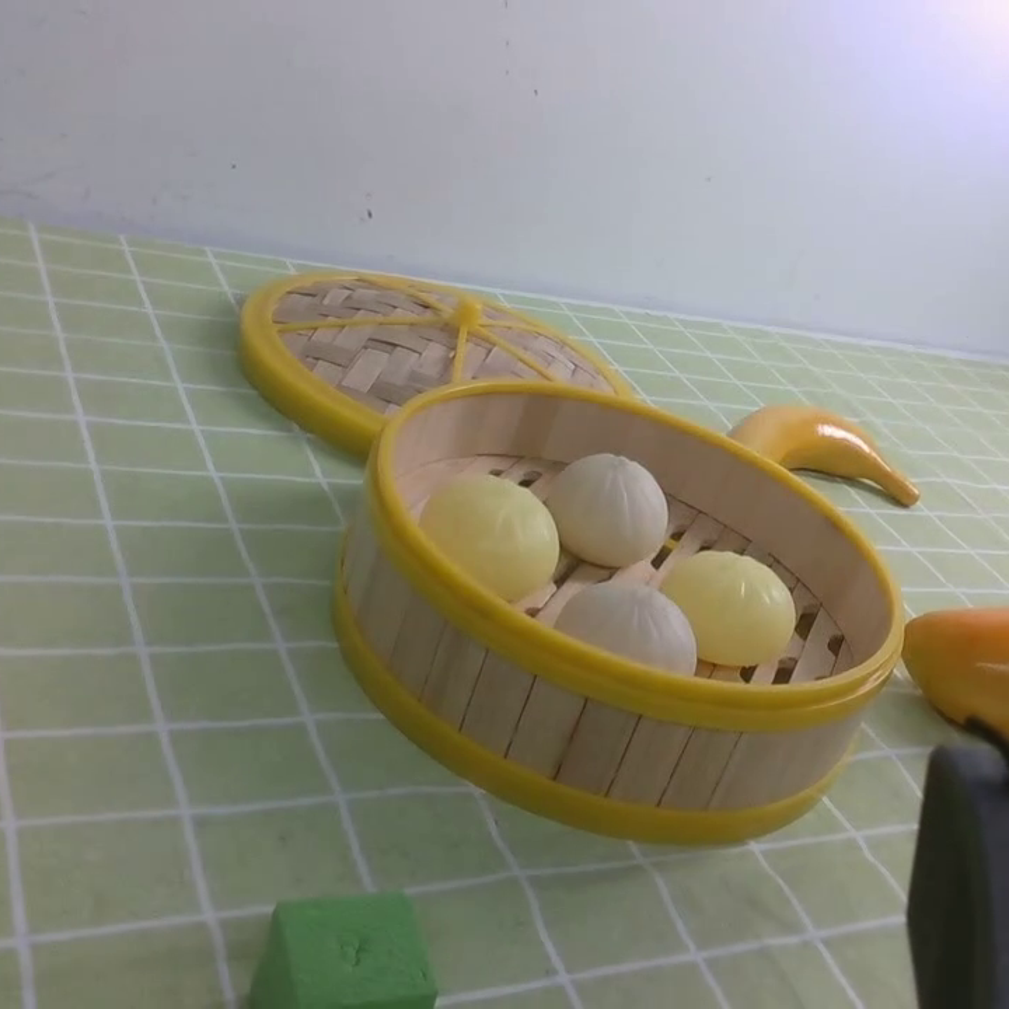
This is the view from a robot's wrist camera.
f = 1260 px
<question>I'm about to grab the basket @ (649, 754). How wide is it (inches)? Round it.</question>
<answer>8 inches</answer>
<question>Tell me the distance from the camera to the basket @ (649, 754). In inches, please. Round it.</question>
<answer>17 inches</answer>
